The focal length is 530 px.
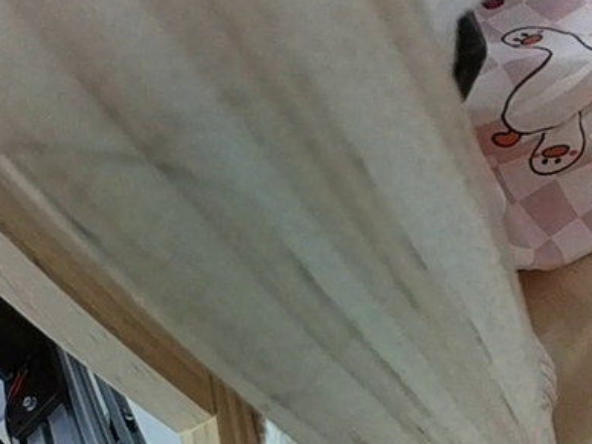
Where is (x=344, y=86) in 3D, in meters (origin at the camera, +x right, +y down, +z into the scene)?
(0.003, -0.009, 0.034)

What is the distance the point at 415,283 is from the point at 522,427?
0.033 metres

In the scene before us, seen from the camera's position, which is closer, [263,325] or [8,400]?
[263,325]

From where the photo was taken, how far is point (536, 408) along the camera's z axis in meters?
0.058

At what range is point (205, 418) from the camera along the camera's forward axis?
0.530ft

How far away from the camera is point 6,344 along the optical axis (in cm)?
42.7

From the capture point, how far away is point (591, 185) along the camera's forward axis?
157mm

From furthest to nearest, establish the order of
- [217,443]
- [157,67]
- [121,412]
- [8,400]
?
[8,400] > [121,412] > [217,443] > [157,67]

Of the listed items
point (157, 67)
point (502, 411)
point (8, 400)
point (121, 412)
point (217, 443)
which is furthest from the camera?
point (8, 400)

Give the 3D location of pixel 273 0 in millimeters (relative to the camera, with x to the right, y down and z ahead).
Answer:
(-1, -14, 31)

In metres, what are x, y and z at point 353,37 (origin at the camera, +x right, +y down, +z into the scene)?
(0.004, -0.012, 0.033)

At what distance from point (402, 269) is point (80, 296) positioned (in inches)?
4.45

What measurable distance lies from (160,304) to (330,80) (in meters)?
0.021

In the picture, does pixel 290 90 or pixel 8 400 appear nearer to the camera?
pixel 290 90

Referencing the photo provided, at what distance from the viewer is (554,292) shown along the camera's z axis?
0.158 metres

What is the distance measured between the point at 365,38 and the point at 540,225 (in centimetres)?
14.8

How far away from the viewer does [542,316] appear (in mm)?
154

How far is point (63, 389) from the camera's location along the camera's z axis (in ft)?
1.320

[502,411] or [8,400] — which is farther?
[8,400]

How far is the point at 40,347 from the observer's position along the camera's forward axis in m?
0.453

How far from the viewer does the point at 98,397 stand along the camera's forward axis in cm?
38.7

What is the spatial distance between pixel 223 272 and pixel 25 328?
491mm
